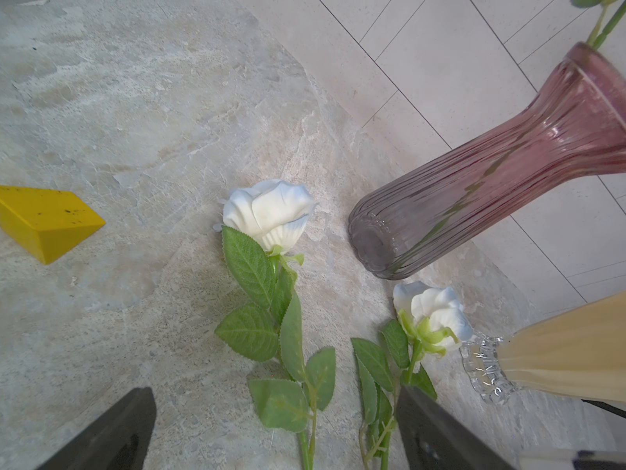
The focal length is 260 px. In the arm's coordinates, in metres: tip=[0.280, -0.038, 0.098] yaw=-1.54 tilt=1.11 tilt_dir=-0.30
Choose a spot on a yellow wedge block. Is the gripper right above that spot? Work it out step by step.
Yellow wedge block: pixel (42, 220)
Where the gripper would land: (198, 403)
Error right in the picture ≈ -0.098 m
Error up in the picture ≈ 0.070 m
Picture right, in the arm's axes = (cos(yaw), sin(yaw)) = (cos(-1.54), sin(-1.54)) = (0.031, -1.000)
Picture up, in the arm's axes = (-sin(yaw), cos(yaw)) = (1.000, 0.031)
Move = error right × picture right + error up × picture up = -0.098 × (0.031, -1.000) + 0.070 × (1.000, 0.031) = (0.067, 0.100) m
Goal = tip + move = (0.280, -0.038) + (0.067, 0.100) = (0.347, 0.062) m
Distance to move = √(0.067² + 0.100²) = 0.120 m
Lined up (within 0.02 m)? 0.120 ≥ 0.02, so no
